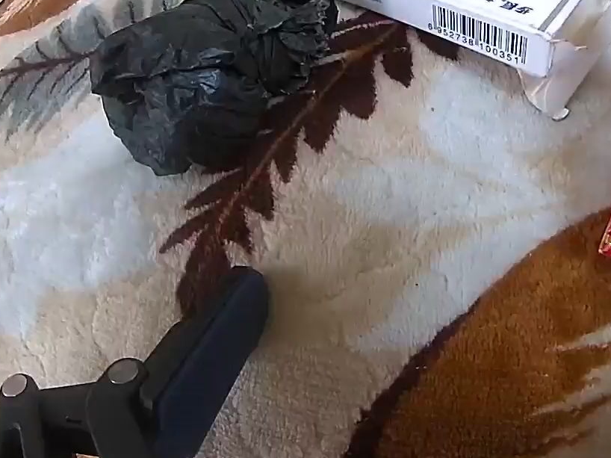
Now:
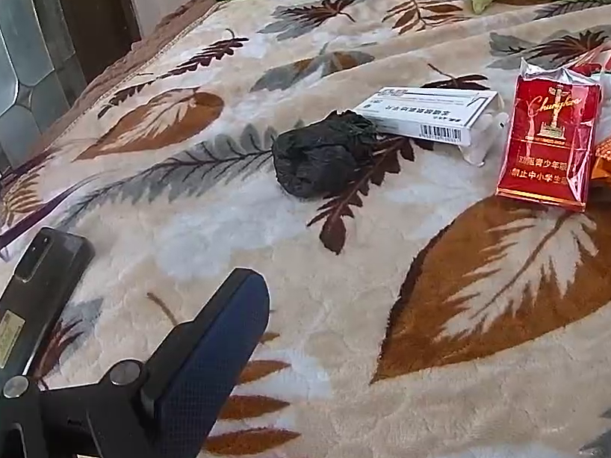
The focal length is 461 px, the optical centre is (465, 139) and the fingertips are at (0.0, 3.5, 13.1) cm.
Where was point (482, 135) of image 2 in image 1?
[575, 52]
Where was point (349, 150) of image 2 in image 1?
[242, 75]
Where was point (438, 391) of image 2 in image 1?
out of view
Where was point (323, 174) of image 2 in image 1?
[175, 140]
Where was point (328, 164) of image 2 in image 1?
[182, 119]
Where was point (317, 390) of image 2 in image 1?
out of view
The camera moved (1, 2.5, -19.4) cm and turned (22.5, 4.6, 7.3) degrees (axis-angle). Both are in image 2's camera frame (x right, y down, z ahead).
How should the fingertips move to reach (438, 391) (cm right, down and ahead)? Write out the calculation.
Same point in image 1: out of view, so can't triangulate
Estimated depth ≈ 18.0 cm
Right of the camera ≈ -1.2 cm
Down from the camera ≈ 11.1 cm
Offset = (right, down, depth) − fingertips = (-1.2, 11.1, 18.0) − (0.0, 3.5, 13.1) = (-1.2, 7.6, 4.9) cm
Between the fingers? no
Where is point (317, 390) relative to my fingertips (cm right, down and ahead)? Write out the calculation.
Same point in image 1: out of view, so can't triangulate
Estimated depth ≈ 17.8 cm
Right of the camera ≈ -6.7 cm
Down from the camera ≈ 11.3 cm
Offset = (right, down, depth) − fingertips = (-6.7, 11.3, 17.8) − (0.0, 3.5, 13.1) = (-6.7, 7.8, 4.7) cm
Between the fingers? no
